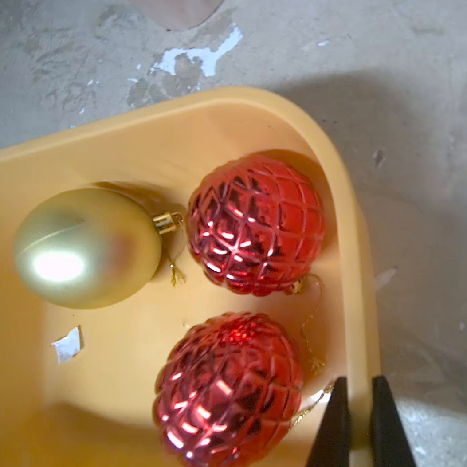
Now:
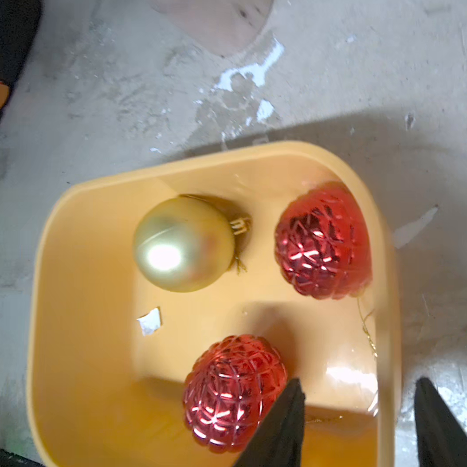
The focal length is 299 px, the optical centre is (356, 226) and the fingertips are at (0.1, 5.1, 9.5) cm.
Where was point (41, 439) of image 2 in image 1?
out of view
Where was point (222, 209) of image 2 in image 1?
[141, 202]
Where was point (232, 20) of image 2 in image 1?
out of view
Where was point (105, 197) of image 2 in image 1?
out of view
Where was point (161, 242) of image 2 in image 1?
[53, 246]
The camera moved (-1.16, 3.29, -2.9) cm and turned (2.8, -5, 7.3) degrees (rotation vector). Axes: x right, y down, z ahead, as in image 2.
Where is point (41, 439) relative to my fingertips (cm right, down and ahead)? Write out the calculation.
In image 1: out of view, so can't triangulate
Depth by eye ≈ 18.3 cm
Right of the camera ≈ -19.4 cm
Down from the camera ≈ 12.2 cm
Offset = (right, down, depth) - fingertips = (-19.4, 12.2, 18.3) - (0.1, 5.1, 9.5) = (-19.5, 7.1, 8.8) cm
If I closed now, would that point be between the fingertips? no
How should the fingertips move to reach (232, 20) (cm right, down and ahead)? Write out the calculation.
In image 1: out of view, so can't triangulate
Depth by eye ≈ 21.2 cm
Right of the camera ≈ -8.8 cm
Down from the camera ≈ -13.6 cm
Offset = (right, down, depth) - fingertips = (-8.8, -13.6, 21.2) - (0.1, 5.1, 9.5) = (-8.9, -18.7, 11.7) cm
If I closed now, would that point be between the fingertips? no
